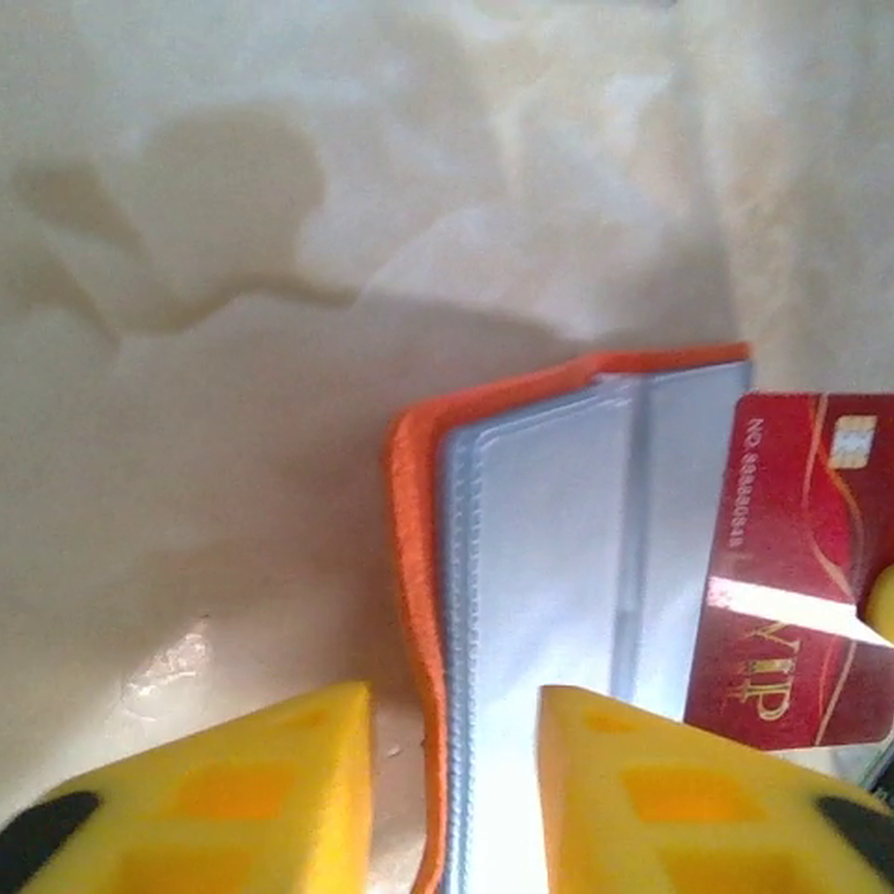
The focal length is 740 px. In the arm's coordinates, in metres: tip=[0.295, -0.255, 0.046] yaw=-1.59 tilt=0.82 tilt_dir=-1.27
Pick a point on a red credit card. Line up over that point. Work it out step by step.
Red credit card: at (840, 479)
Going straight down, the gripper lands at: (306, 634)
Offset right in the image ≈ 0.100 m
Offset up in the image ≈ 0.016 m
Image right, in the arm's axes = (cos(yaw), sin(yaw)) = (cos(-1.59), sin(-1.59)) = (-0.019, -1.000)
Image up, in the arm's axes = (-sin(yaw), cos(yaw)) = (1.000, -0.019)
Move = offset right × image right + offset up × image up = 0.100 × (-0.019, -1.000) + 0.016 × (1.000, -0.019) = (0.014, -0.100) m
Target = tip + move = (0.295, -0.255) + (0.014, -0.100) = (0.309, -0.355) m
Length of the move = √(0.014² + (-0.100)²) = 0.101 m
Already lined up (within 0.02 m)? 0.101 ≥ 0.02, so no
